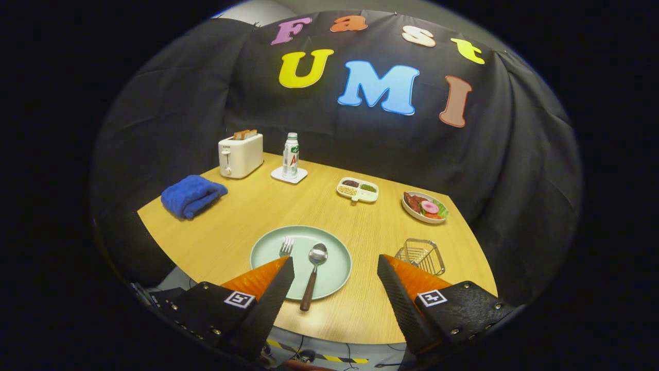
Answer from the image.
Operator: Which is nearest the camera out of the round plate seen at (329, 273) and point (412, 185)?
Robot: The round plate seen at (329, 273)
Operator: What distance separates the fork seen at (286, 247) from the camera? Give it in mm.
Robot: Roughly 338 millimeters
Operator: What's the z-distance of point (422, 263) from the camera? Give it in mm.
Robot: Roughly 339 millimeters
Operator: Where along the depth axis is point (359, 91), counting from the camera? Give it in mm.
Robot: Roughly 635 millimeters
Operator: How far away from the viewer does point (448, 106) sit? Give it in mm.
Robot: Roughly 530 millimeters
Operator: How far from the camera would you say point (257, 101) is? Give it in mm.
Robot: Roughly 799 millimeters
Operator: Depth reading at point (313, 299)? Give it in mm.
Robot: Roughly 229 millimeters
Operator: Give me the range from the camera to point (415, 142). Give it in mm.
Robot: Roughly 673 millimeters
